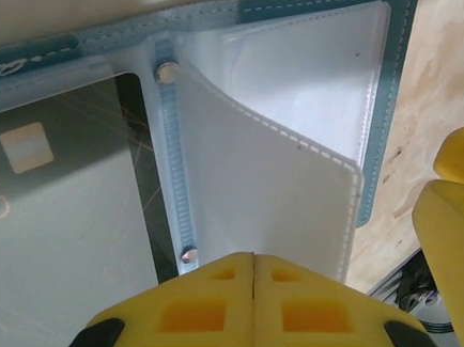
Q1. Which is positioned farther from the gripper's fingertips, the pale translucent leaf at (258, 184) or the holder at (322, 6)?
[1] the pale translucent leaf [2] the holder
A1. 2

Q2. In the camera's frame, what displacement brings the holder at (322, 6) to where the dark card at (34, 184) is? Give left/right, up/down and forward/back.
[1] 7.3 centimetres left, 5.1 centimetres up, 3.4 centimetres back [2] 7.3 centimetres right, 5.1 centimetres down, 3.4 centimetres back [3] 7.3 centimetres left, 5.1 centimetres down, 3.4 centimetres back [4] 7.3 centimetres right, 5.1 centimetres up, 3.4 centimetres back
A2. 3

